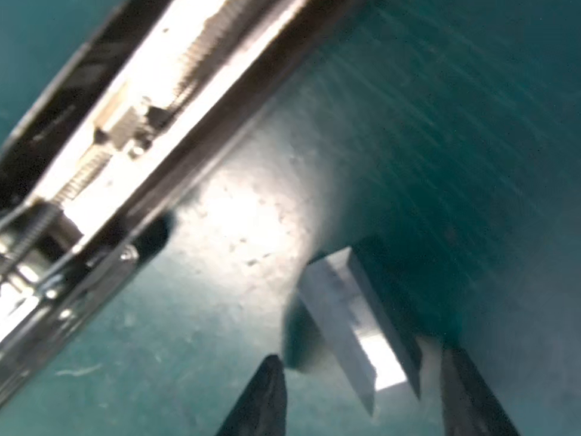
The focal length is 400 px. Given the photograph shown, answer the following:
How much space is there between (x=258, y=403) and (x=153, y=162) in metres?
0.05

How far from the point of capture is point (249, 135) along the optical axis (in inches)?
3.44

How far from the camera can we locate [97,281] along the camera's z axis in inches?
4.11

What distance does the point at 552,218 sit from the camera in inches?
3.01

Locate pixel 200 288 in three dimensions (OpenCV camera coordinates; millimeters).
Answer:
(-21, 15, 108)

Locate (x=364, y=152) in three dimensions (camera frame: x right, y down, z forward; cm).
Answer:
(1.6, -1.3, 8.2)

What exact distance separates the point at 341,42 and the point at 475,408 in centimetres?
6.9

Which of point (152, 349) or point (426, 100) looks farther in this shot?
point (152, 349)

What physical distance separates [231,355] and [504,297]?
69mm

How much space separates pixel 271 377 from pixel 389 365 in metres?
0.03

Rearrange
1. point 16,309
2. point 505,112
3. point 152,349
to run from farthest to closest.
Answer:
point 152,349 > point 16,309 > point 505,112

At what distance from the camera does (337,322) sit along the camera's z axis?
9.9 cm

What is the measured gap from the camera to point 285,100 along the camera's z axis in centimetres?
8.2

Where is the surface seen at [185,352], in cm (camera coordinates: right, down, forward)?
(-2.6, 3.1, 11.8)

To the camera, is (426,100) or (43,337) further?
(43,337)

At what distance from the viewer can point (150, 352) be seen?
0.400 ft

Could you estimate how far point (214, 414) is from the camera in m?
0.12

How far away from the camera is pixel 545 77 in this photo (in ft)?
0.22

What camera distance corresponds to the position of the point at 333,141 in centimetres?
8.3

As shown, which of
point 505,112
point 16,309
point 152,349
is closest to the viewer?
point 505,112

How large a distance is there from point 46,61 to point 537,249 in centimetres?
11.3

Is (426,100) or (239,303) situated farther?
(239,303)

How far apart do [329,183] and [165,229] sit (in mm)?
42
